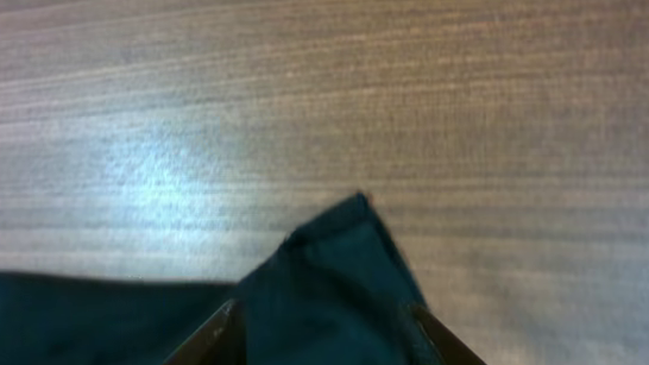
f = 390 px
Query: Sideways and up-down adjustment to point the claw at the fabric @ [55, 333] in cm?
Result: 15.6 to the left and 9.8 down
